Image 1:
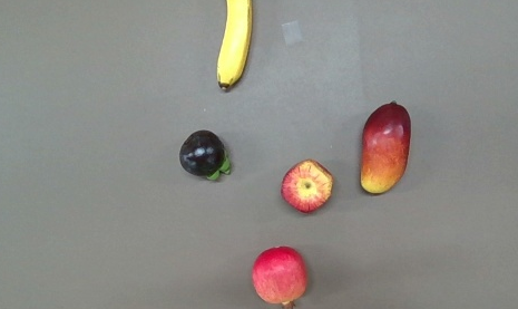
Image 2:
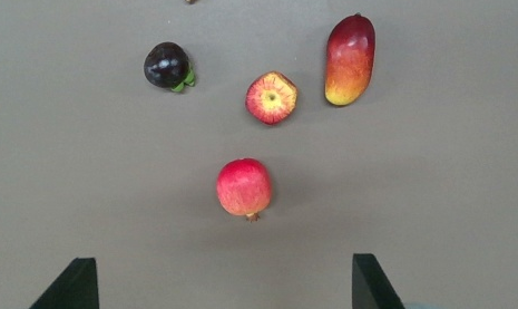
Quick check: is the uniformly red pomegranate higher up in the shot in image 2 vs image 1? Yes
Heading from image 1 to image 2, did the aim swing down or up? Down
